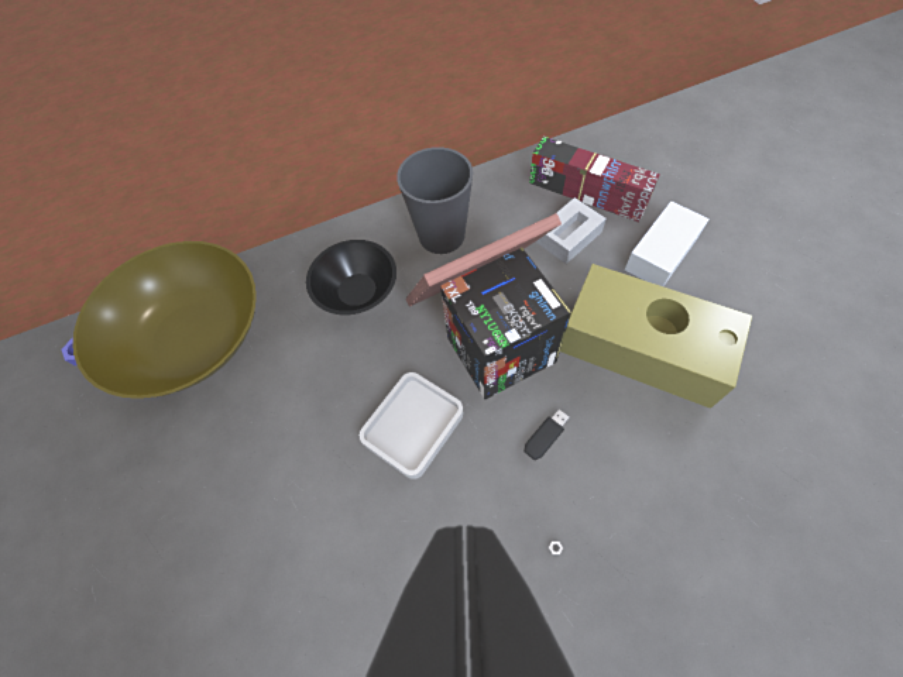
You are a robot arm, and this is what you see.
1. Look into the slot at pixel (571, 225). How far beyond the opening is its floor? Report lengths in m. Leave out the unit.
0.015
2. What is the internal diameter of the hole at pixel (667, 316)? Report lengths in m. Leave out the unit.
0.037
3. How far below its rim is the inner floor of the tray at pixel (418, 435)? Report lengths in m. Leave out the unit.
0.011
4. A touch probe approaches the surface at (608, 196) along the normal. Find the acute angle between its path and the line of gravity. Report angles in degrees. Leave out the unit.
90
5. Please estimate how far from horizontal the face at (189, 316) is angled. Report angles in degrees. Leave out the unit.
0
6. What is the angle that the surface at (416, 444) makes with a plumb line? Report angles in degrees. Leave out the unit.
90
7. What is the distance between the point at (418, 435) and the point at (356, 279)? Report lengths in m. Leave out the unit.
0.190
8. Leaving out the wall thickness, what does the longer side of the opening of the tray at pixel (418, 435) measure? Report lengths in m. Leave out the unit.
0.073
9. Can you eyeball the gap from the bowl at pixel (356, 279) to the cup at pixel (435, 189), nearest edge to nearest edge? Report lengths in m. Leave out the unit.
0.039
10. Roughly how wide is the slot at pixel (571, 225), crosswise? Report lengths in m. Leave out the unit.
0.015
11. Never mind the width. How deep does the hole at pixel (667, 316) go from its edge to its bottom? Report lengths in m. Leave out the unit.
0.031
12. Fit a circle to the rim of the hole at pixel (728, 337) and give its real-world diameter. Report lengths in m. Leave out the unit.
0.016
